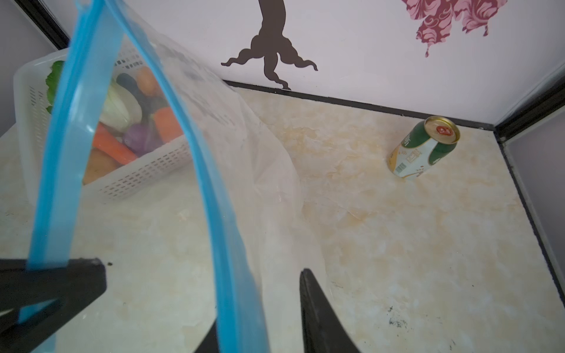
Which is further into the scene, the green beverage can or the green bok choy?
the green bok choy
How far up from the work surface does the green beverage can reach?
11.5 centimetres
